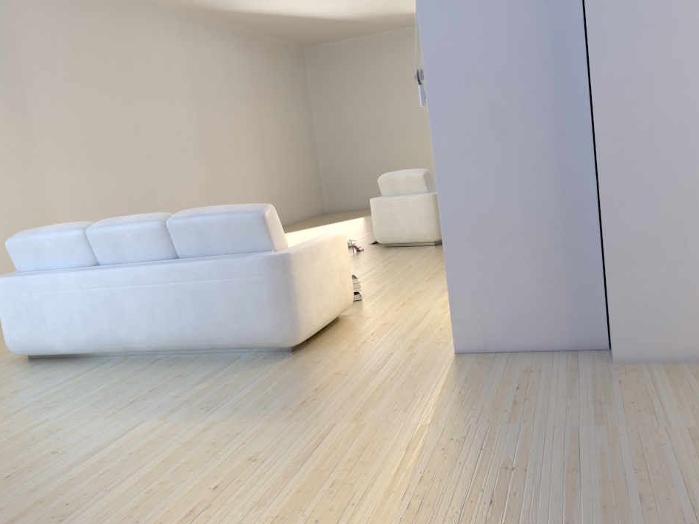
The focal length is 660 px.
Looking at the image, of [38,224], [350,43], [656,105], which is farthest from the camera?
[350,43]

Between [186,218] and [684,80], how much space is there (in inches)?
100

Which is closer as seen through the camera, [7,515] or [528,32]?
[7,515]

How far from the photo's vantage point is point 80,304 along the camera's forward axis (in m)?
3.96

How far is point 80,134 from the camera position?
7467mm

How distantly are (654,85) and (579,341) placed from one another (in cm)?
118

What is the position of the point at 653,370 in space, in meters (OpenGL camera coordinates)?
(1.25, -0.45, -2.70)

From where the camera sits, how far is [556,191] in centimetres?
297

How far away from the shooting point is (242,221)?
3.59m

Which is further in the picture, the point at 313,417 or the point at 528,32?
the point at 528,32

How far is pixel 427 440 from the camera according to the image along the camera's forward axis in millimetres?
2312

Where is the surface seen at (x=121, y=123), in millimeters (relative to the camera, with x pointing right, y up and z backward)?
(-2845, 1727, -8159)

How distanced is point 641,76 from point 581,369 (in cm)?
123

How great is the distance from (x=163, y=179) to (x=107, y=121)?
3.94ft

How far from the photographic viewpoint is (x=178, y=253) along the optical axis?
3.83 meters

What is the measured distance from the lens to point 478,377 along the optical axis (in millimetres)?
2884

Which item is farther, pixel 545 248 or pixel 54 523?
pixel 545 248

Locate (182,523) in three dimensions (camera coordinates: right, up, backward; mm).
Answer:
(-498, -780, -1963)

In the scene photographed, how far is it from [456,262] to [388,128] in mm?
10915

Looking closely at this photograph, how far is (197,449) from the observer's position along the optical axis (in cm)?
249

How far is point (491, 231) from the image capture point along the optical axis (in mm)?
3099

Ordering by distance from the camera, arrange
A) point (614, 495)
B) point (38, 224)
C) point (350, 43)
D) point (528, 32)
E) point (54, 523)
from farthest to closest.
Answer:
point (350, 43) → point (38, 224) → point (528, 32) → point (54, 523) → point (614, 495)

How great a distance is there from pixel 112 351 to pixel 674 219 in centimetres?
314
